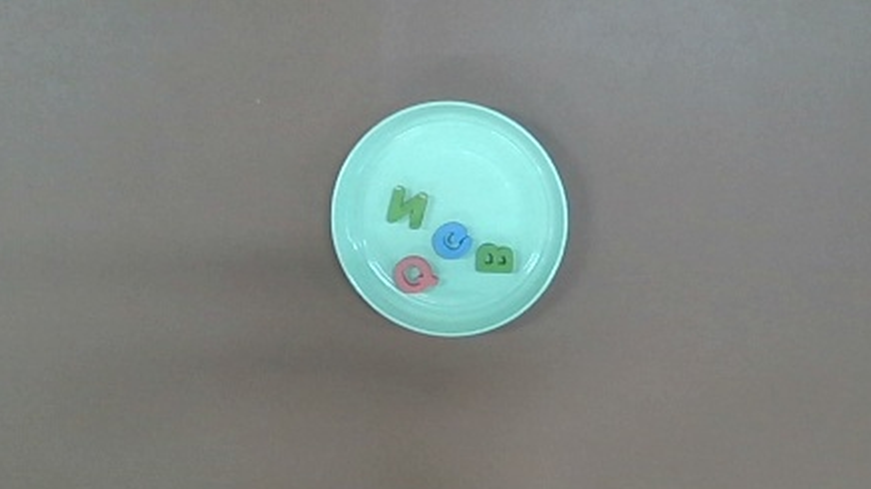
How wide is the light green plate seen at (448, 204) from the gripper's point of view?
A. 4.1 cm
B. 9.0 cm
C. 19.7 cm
C. 19.7 cm
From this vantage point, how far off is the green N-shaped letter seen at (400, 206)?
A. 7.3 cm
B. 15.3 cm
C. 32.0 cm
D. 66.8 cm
D. 66.8 cm
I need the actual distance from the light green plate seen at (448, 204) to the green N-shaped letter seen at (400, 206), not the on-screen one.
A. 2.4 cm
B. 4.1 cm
B. 4.1 cm
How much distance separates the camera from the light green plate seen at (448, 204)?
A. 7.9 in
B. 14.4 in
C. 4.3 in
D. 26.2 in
D. 26.2 in
